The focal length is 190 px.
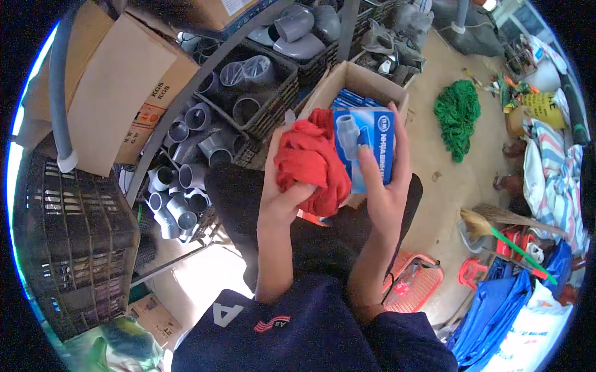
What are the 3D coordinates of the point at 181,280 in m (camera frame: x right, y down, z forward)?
(-0.909, 0.726, 1.147)

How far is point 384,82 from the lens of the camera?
557 millimetres

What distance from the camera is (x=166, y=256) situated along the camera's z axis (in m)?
1.186

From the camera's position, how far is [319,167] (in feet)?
0.598

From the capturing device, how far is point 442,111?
0.916 meters

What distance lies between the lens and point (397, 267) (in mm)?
797

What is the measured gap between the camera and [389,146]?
0.192 metres

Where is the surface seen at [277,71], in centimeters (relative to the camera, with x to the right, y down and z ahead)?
(-9.0, -48.3, 70.5)

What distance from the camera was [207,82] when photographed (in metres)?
0.728

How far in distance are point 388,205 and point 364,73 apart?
557mm

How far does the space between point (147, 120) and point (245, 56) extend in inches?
26.32

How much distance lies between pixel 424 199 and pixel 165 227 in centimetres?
144.6

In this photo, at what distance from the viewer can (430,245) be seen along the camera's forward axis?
0.983 m

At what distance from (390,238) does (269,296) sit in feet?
0.707

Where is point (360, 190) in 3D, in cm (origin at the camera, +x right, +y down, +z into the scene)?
(7.3, 0.5, 21.6)

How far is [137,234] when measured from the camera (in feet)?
3.344
